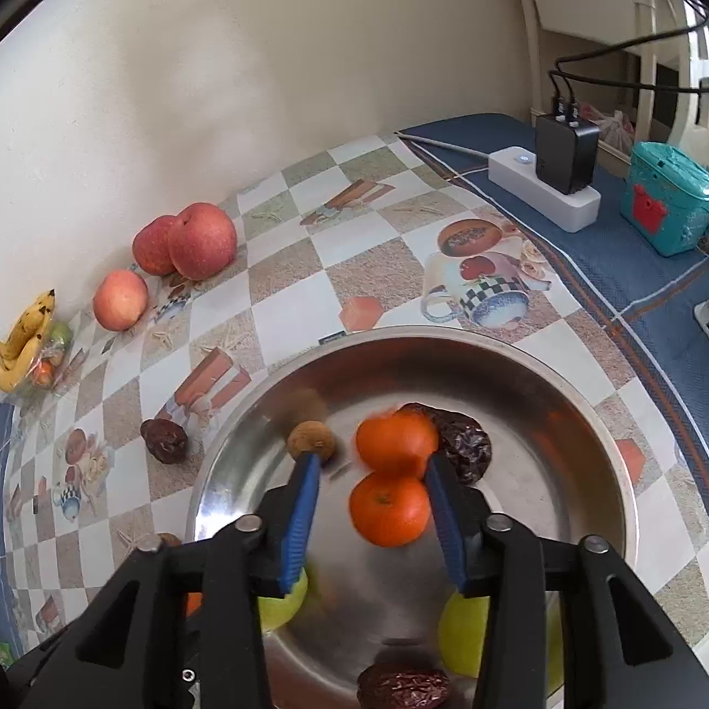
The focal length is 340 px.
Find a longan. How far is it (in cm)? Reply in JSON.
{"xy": [311, 439], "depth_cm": 18.0}
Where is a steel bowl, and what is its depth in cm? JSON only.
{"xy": [563, 393], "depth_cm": 14.3}
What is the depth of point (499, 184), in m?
0.275
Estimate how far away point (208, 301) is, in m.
0.280
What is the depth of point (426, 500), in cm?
14.5
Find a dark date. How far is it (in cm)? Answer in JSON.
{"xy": [467, 445], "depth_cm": 14.7}
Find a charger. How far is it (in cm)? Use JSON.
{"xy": [552, 175], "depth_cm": 21.2}
